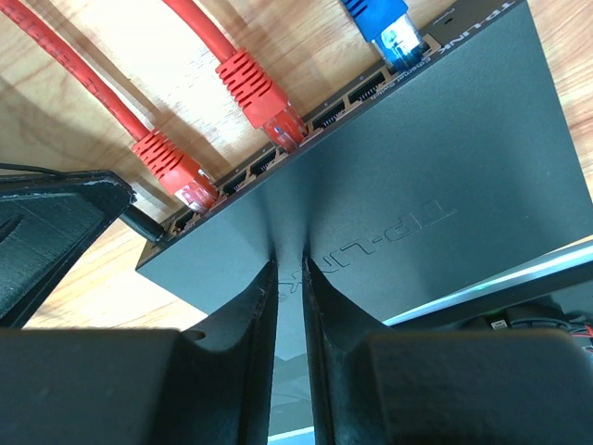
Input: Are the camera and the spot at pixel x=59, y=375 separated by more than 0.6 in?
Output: yes
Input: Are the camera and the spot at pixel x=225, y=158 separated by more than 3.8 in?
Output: yes
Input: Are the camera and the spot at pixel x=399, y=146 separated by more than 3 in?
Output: yes
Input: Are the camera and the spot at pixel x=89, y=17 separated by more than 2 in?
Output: yes
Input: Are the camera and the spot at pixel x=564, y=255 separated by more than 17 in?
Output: no
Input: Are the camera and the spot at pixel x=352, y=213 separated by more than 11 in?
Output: no
